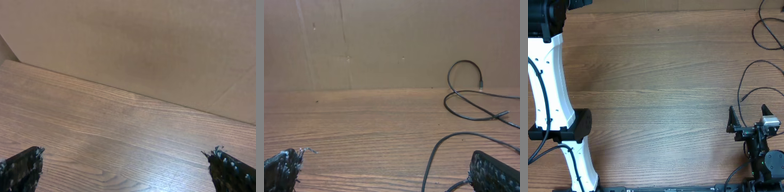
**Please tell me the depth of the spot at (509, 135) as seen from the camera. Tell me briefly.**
I'd say 15.1 inches.

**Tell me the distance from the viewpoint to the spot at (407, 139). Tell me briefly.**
Close to 15.1 inches.

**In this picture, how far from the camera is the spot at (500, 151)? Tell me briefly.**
Looks like 13.5 inches.

